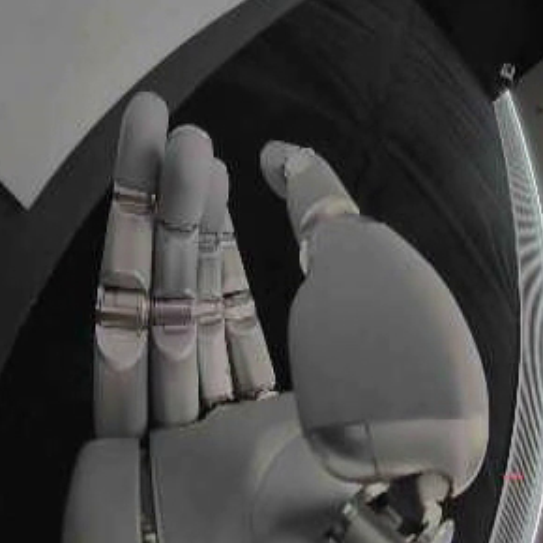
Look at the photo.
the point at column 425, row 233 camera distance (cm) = 86
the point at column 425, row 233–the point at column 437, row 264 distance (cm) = 11
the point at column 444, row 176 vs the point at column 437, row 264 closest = point at column 437, row 264
